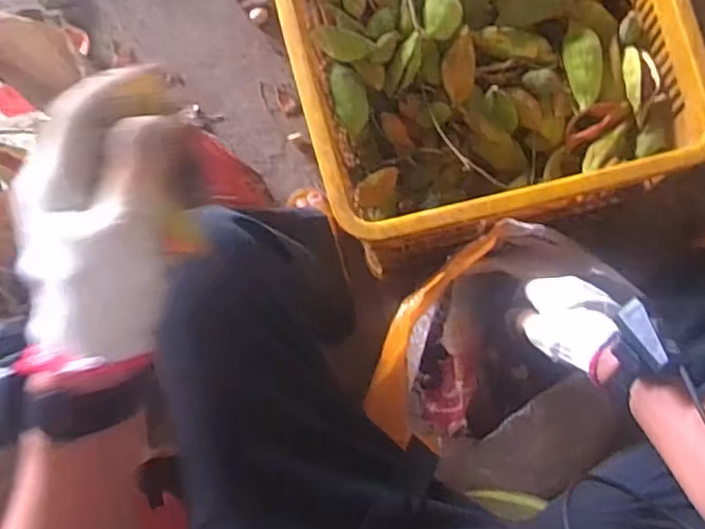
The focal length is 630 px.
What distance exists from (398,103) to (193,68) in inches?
18.02

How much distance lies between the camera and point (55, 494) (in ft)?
1.184

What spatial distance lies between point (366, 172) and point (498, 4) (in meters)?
0.286

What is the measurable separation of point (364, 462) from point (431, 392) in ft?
1.056

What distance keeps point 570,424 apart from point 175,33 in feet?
2.926

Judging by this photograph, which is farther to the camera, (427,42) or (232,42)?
(232,42)

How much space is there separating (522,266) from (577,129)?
0.202 meters

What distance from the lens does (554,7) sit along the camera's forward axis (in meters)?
0.755

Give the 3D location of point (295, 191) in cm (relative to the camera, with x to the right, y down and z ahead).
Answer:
(-8.4, -11.5, 101.3)

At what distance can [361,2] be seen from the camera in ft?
2.563

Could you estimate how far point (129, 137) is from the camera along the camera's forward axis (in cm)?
32.3

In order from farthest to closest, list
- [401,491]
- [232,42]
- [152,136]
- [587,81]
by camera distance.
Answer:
[232,42]
[587,81]
[401,491]
[152,136]

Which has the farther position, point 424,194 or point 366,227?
point 424,194

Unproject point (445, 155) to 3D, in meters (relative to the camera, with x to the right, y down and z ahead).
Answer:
(0.123, -0.142, 0.809)

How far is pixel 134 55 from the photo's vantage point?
1123mm

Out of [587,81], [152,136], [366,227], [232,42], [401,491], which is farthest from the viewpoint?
[232,42]

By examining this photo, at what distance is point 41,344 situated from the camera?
0.342 m

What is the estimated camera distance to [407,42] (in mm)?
758

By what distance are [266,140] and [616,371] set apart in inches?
27.52

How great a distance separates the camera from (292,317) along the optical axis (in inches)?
21.21

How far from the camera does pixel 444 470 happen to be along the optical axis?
2.093 feet

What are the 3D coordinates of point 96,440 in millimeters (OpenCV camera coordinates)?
(-142, 100, 379)

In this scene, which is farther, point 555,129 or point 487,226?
point 555,129
